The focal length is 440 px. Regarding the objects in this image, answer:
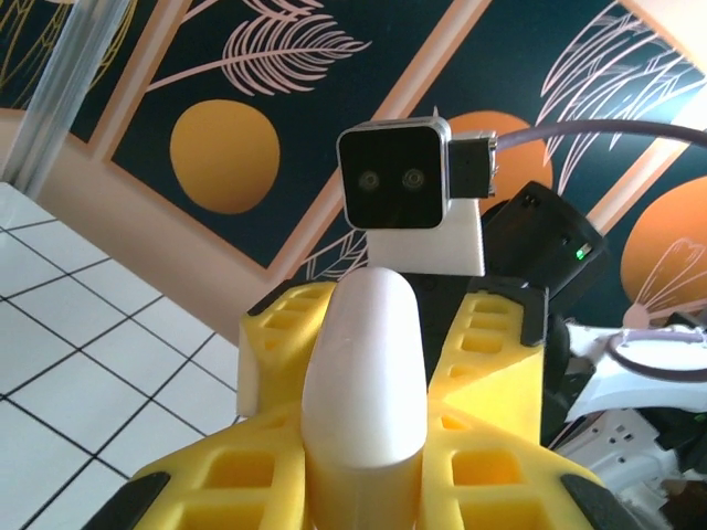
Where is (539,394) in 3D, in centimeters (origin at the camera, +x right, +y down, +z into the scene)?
(4.9, 3.3, 11.2)

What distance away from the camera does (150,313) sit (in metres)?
0.634

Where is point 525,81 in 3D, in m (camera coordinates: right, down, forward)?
(0.251, -0.269, 0.626)

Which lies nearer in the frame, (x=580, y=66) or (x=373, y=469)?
(x=373, y=469)

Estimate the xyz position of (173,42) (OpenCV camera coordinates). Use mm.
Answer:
(-264, -335, 645)

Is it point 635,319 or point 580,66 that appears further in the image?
point 635,319

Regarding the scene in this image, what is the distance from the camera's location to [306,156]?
26.74 inches

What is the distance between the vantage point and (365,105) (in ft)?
2.138

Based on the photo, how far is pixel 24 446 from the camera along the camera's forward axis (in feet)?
1.257

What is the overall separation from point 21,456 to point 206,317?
0.391 m

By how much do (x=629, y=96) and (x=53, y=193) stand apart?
2.985 ft

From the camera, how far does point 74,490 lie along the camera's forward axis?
0.379m

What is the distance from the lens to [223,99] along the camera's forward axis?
0.664 meters

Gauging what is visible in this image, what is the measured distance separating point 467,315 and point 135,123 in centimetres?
70.8

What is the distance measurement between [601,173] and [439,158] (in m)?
0.625

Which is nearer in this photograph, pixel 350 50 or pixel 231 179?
pixel 350 50

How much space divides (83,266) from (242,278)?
23.3 cm

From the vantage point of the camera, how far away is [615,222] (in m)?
0.690

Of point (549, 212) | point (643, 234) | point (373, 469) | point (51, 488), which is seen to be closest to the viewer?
point (373, 469)

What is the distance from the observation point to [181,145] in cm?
68.8

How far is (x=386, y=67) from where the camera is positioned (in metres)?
0.635

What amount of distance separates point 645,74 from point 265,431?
29.40 inches

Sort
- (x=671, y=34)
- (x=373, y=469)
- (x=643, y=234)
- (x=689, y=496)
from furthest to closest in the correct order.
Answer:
(x=643, y=234) > (x=671, y=34) > (x=689, y=496) > (x=373, y=469)
